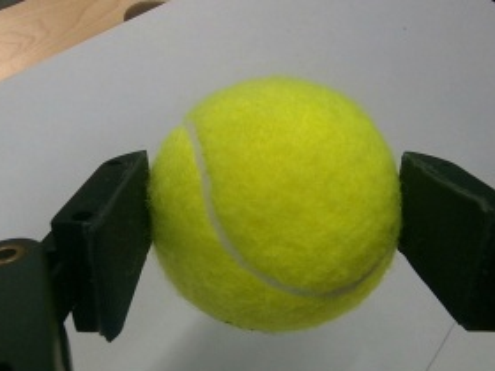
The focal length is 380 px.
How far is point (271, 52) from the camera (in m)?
0.291
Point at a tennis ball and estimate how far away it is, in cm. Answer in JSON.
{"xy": [274, 204], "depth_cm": 8.9}
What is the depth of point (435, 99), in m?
0.286
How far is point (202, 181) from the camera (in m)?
0.093
